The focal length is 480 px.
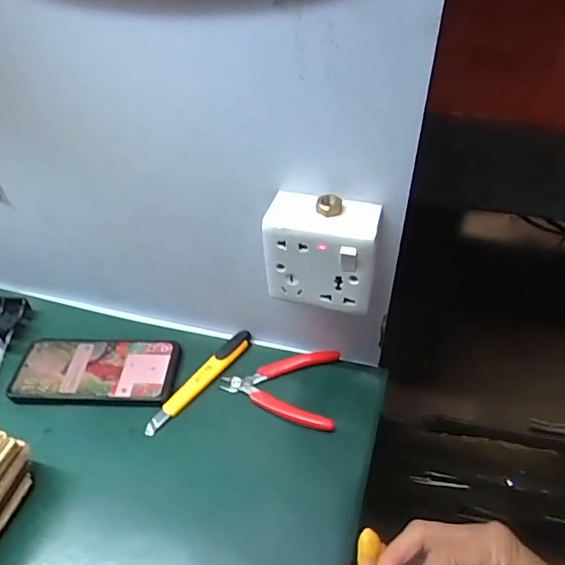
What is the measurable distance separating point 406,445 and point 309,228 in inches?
17.96

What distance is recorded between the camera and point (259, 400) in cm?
48.8

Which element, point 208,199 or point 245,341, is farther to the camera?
point 245,341

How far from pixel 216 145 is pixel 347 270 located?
14.8 cm

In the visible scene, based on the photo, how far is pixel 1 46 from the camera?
0.374m

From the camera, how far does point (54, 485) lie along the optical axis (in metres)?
0.440

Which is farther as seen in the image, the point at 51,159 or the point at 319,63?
the point at 51,159

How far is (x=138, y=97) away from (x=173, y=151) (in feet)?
0.171

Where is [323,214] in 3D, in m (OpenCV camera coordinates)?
(0.032, -0.052, 0.369)

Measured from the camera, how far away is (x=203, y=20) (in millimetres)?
314

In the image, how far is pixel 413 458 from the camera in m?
0.713

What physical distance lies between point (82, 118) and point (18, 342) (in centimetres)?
28.9

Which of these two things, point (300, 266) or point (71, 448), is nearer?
point (300, 266)

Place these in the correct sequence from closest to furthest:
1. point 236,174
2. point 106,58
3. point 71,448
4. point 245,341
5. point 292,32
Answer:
1. point 292,32
2. point 106,58
3. point 236,174
4. point 71,448
5. point 245,341

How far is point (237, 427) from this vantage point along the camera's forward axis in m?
0.473

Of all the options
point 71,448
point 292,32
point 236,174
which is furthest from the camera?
point 71,448

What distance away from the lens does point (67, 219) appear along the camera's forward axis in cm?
48.2

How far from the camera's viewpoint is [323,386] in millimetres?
494

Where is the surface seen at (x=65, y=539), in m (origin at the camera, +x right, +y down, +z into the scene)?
(-0.185, 0.218, 0.410)

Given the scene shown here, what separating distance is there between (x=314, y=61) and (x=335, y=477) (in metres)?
0.352

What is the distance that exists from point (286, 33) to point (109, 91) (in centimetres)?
15.2

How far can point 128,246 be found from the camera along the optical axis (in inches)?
19.34

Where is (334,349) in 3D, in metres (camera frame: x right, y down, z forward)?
(0.056, 0.073, 0.522)
